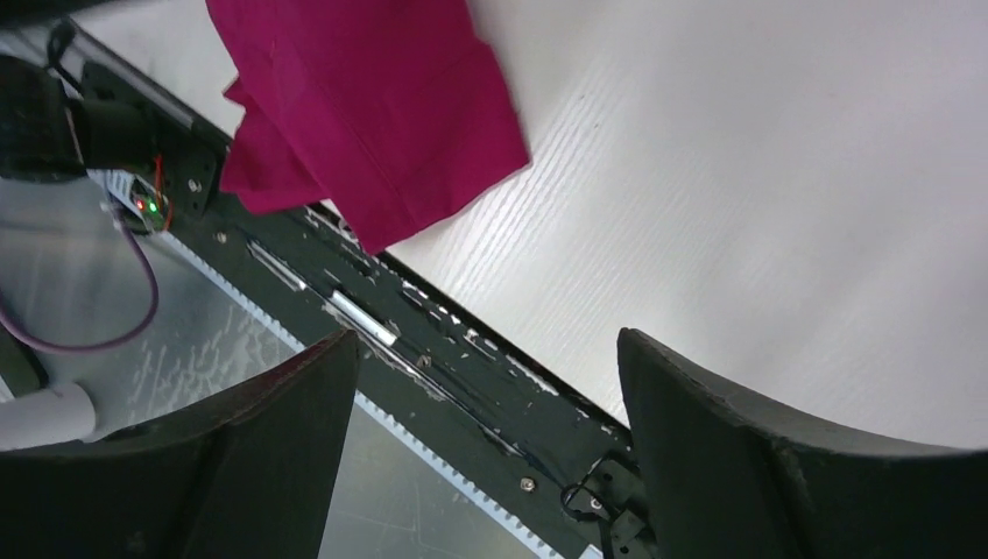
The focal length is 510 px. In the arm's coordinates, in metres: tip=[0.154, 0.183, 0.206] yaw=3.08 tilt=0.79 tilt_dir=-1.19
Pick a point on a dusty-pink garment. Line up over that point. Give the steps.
Dusty-pink garment: at (379, 131)
Going straight down, the gripper lands at: (612, 254)
Error right in the picture ≈ -0.140 m
Error up in the picture ≈ 0.079 m
Picture right, in the arm's axes = (cos(yaw), sin(yaw)) = (cos(3.08), sin(3.08)) = (-0.998, 0.062)
Picture up, in the arm's axes = (-sin(yaw), cos(yaw)) = (-0.062, -0.998)
Move = error right × picture right + error up × picture up = -0.140 × (-0.998, 0.062) + 0.079 × (-0.062, -0.998) = (0.135, -0.088) m
Target = tip + move = (0.154, 0.183) + (0.135, -0.088) = (0.289, 0.095) m
Length of the move = √(0.135² + (-0.088)²) = 0.161 m
Lined up to begin with (within 0.02 m)? 0.161 ≥ 0.02, so no
